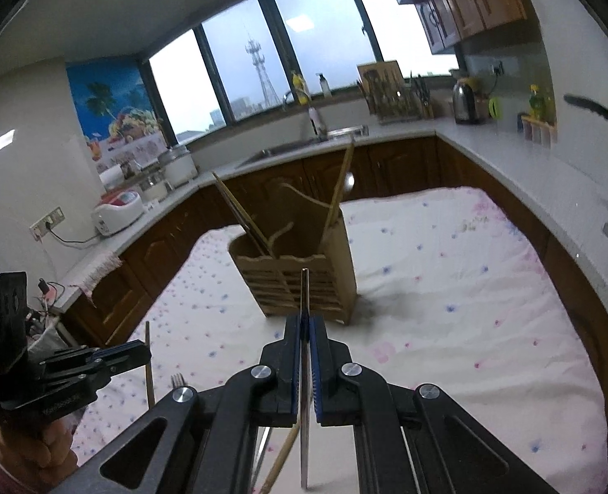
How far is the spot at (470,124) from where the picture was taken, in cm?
102.6 cm
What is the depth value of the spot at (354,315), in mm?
362 mm
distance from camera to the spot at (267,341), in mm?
364 mm
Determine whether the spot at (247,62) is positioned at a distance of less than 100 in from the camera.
yes
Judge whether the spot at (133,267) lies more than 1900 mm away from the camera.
no
